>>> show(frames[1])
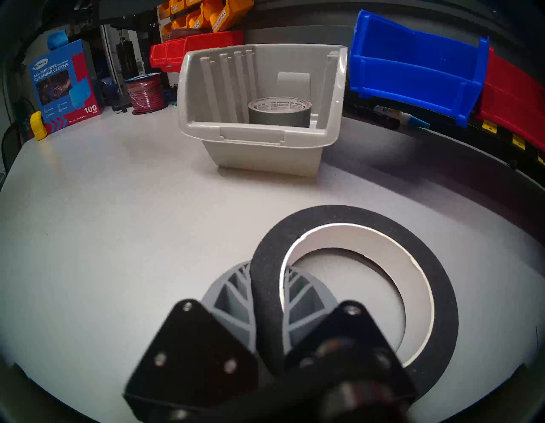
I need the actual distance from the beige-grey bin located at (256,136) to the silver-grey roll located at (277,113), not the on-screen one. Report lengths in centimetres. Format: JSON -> {"answer_cm": 9.0}
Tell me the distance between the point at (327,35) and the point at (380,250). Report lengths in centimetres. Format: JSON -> {"answer_cm": 36.1}
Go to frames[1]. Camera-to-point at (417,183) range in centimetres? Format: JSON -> {"answer_cm": 21.9}
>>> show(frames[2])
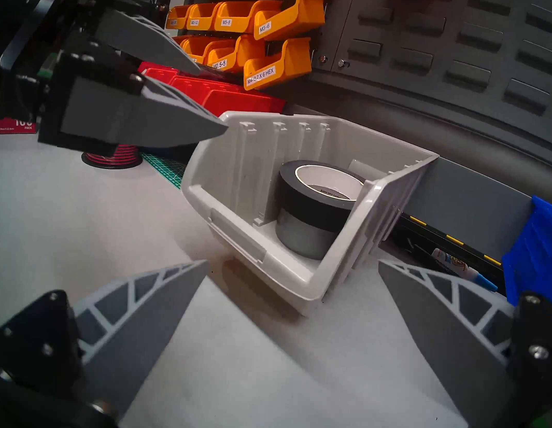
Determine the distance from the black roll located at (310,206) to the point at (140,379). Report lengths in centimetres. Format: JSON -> {"answer_cm": 17.3}
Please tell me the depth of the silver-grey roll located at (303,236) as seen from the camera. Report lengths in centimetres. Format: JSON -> {"answer_cm": 24.6}
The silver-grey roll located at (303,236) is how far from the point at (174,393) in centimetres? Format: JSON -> {"answer_cm": 16.1}
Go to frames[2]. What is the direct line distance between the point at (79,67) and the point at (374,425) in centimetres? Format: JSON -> {"answer_cm": 24.6}
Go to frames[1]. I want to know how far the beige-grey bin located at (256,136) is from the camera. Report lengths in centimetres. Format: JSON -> {"answer_cm": 18.4}
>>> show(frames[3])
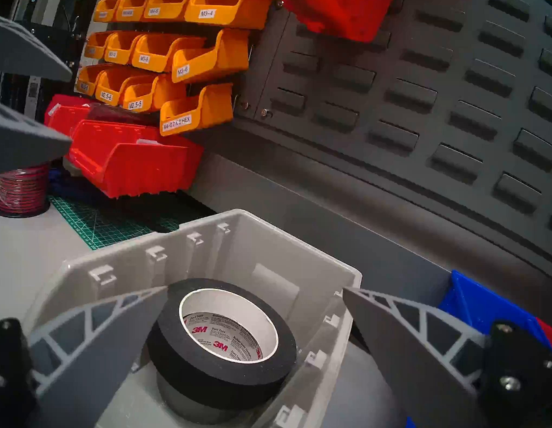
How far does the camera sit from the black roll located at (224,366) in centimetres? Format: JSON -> {"answer_cm": 15.0}
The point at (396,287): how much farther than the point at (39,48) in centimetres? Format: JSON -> {"answer_cm": 18.5}
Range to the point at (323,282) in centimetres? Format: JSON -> {"answer_cm": 26.9}
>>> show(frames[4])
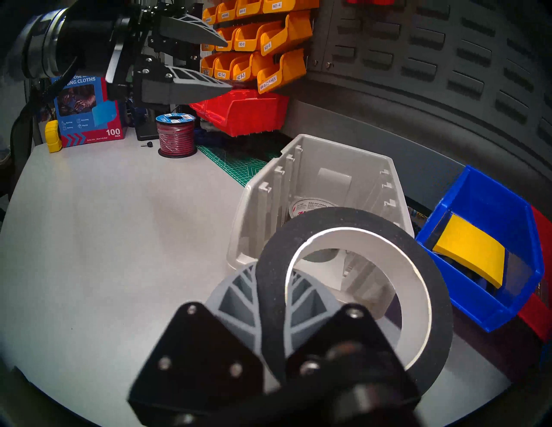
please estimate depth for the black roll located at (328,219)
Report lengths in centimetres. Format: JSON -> {"answer_cm": 12.6}
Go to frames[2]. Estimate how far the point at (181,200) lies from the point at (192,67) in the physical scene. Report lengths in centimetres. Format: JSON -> {"answer_cm": 20.4}
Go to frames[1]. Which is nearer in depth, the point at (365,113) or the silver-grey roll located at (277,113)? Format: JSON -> {"answer": "silver-grey roll located at (277,113)"}
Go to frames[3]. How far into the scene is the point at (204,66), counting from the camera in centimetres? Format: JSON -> {"answer_cm": 31.4}
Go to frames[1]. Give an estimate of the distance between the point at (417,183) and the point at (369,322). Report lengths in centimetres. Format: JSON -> {"answer_cm": 21.7}
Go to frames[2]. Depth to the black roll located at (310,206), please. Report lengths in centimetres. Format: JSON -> {"answer_cm": 21.8}
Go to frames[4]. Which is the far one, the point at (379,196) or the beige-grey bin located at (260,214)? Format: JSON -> {"answer": "point at (379,196)"}
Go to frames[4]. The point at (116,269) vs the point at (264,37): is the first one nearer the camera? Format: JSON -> {"answer": true}
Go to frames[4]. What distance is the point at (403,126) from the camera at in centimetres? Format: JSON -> {"answer_cm": 32.3}
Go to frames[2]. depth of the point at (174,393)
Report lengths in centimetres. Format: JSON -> {"answer_cm": 14.7}
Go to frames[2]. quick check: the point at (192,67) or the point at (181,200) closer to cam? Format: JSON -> {"answer": "point at (192,67)"}
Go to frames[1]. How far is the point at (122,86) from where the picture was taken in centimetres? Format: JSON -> {"answer_cm": 62.9}
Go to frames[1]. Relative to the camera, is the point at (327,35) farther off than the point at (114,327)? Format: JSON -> {"answer": true}
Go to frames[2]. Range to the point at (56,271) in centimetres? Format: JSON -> {"answer_cm": 19.5}
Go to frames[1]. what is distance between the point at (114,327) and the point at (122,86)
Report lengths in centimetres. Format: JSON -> {"answer_cm": 83.5}
